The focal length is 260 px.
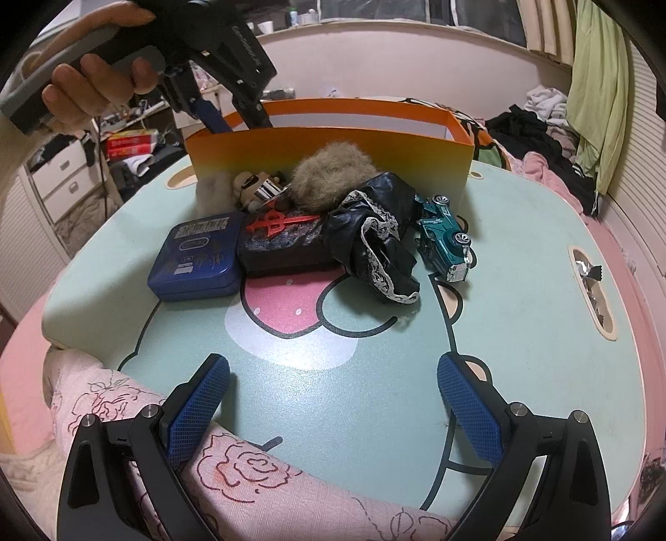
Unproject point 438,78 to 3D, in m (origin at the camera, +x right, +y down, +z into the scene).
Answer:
(0.569, -1.089, 0.962)

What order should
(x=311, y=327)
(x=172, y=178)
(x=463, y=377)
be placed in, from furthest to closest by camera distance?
(x=172, y=178) → (x=311, y=327) → (x=463, y=377)

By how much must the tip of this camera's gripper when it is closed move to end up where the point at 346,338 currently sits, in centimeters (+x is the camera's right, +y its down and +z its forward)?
(0.7, -0.6, 0.6)

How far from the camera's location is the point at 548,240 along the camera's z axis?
0.175 m

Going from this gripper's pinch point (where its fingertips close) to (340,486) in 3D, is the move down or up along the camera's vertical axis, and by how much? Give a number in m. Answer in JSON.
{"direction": "down", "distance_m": 0.052}

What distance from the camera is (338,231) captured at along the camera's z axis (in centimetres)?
12.9

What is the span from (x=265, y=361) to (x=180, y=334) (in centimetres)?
6.2

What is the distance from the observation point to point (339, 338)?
136 mm

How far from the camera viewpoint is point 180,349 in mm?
131

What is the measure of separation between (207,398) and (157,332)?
8.4 centimetres

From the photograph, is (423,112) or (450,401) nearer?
(450,401)

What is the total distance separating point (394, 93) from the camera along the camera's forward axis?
113.4cm

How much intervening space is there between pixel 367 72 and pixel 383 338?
61.63 inches

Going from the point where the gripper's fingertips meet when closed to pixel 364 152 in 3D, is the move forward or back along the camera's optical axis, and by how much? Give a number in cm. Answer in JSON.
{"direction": "forward", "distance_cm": 3.5}

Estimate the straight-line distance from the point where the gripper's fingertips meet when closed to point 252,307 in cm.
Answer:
5.8

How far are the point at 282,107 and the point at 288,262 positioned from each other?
0.746ft

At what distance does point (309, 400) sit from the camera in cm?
11.4

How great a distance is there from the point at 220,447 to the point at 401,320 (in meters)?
0.112

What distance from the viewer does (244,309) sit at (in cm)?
14.9

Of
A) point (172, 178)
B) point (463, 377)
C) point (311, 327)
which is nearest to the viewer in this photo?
point (463, 377)

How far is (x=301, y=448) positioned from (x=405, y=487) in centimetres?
5.0

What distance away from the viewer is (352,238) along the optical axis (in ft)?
0.412

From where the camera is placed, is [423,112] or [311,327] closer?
[311,327]

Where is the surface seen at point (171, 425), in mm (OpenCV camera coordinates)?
(-52, 47, 61)

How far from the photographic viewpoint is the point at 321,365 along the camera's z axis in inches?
4.97

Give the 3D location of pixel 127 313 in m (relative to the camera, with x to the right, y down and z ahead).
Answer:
(-0.160, 0.025, 0.150)

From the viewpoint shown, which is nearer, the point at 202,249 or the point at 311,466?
the point at 311,466
